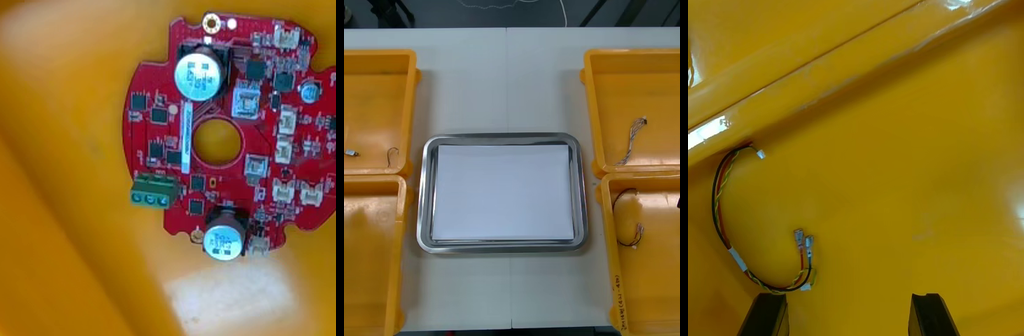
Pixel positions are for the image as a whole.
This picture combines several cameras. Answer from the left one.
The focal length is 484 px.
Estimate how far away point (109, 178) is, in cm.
19.8
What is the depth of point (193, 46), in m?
0.164
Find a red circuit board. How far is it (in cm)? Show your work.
Position in the image: (245, 139)
Edge pixels: (242, 15), (242, 255)
Size in pixels = 255 - 15 = 240 px
Real size ≈ 8.7 cm
Distance from the camera = focal length * real size / size in pixels = 484 * 8.7 / 240 = 17.5 cm
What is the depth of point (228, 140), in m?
0.186
